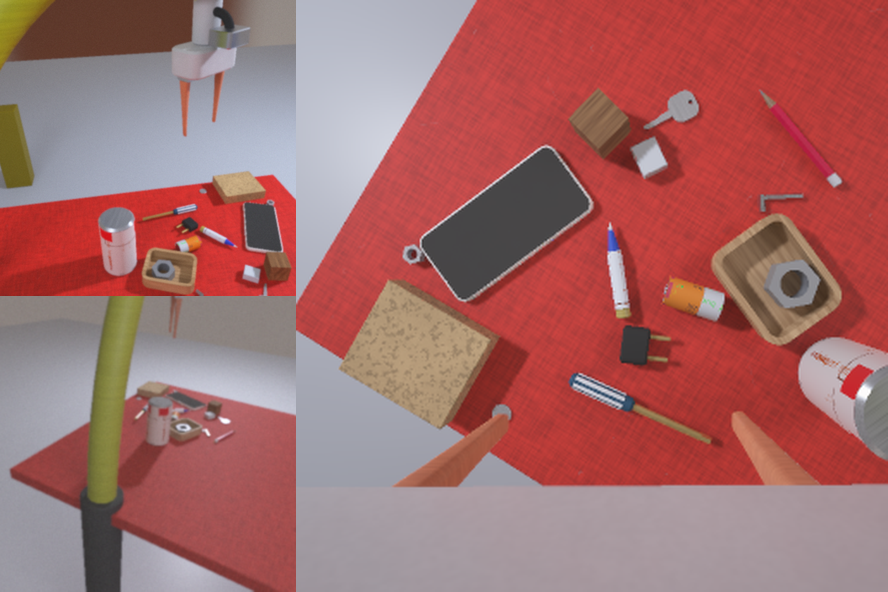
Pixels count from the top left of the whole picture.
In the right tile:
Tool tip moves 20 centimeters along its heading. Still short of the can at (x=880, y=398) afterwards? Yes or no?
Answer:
no
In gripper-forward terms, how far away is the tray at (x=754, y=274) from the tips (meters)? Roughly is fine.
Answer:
0.25 meters
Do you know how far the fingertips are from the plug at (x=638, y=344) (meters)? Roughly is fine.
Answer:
0.24 meters
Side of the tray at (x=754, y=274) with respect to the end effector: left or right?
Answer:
right
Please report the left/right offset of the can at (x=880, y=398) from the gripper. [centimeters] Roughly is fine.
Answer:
16 centimeters right
